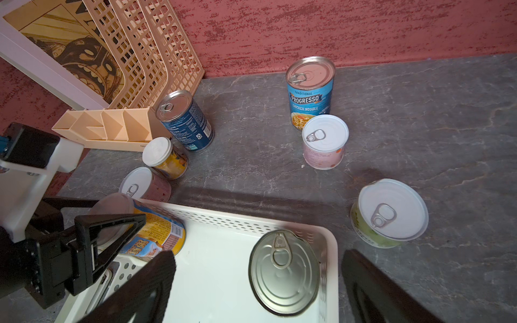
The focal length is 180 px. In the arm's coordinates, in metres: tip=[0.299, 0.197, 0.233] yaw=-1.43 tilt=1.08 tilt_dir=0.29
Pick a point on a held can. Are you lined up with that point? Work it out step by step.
Held can: at (158, 228)
Spot straight below the gripper: (286, 276)
Gap right in the picture ≈ -0.197 m
Gap up in the picture ≈ 0.062 m
Picture right, in the arm's axes = (cos(yaw), sin(yaw)) = (cos(-1.43), sin(-1.43)) = (0.140, -0.990)
Picture up, in the arm's axes = (-sin(yaw), cos(yaw)) = (0.990, 0.140)
Move = gap right × picture right + gap up × picture up = -0.197 × (0.140, -0.990) + 0.062 × (0.990, 0.140) = (0.034, 0.204) m
Goal = tip + move = (0.299, 0.197) + (0.034, 0.204) = (0.333, 0.401) m
Length of the move = √(0.034² + 0.204²) = 0.207 m
Lined up (within 0.02 m)? 0.207 ≥ 0.02, so no
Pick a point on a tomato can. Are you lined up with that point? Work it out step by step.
Tomato can: at (283, 280)
Spot straight below the gripper: (286, 276)
Gap right in the picture ≈ -0.002 m
Gap up in the picture ≈ -0.003 m
Picture right, in the arm's axes = (cos(yaw), sin(yaw)) = (cos(-1.43), sin(-1.43)) = (0.140, -0.990)
Picture up, in the arm's axes = (-sin(yaw), cos(yaw)) = (0.990, 0.140)
Move = gap right × picture right + gap up × picture up = -0.002 × (0.140, -0.990) + (-0.003) × (0.990, 0.140) = (-0.003, 0.002) m
Goal = tip + move = (0.299, 0.197) + (-0.003, 0.002) = (0.296, 0.199) m
Length of the move = √((-0.003)² + 0.002²) = 0.004 m
Lined up (within 0.02 m)? 0.004 < 0.02, so yes
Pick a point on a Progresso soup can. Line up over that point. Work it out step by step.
Progresso soup can: at (310, 92)
Spot straight below the gripper: (286, 276)
Gap right in the picture ≈ 0.065 m
Gap up in the picture ≈ 0.251 m
Picture right, in the arm's axes = (cos(yaw), sin(yaw)) = (cos(-1.43), sin(-1.43)) = (0.140, -0.990)
Picture up, in the arm's axes = (-sin(yaw), cos(yaw)) = (0.990, 0.140)
Move = gap right × picture right + gap up × picture up = 0.065 × (0.140, -0.990) + 0.251 × (0.990, 0.140) = (0.258, -0.029) m
Goal = tip + move = (0.299, 0.197) + (0.258, -0.029) = (0.557, 0.168) m
Length of the move = √(0.258² + (-0.029)²) = 0.260 m
Already lined up (within 0.02 m)? 0.260 ≥ 0.02, so no
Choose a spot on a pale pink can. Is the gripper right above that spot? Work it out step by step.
Pale pink can: at (325, 142)
Spot straight below the gripper: (286, 276)
Gap right in the picture ≈ 0.075 m
Gap up in the picture ≈ 0.182 m
Picture right, in the arm's axes = (cos(yaw), sin(yaw)) = (cos(-1.43), sin(-1.43)) = (0.140, -0.990)
Picture up, in the arm's axes = (-sin(yaw), cos(yaw)) = (0.990, 0.140)
Move = gap right × picture right + gap up × picture up = 0.075 × (0.140, -0.990) + 0.182 × (0.990, 0.140) = (0.191, -0.049) m
Goal = tip + move = (0.299, 0.197) + (0.191, -0.049) = (0.490, 0.148) m
Length of the move = √(0.191² + (-0.049)²) = 0.197 m
Lined up (within 0.02 m)? 0.197 ≥ 0.02, so no
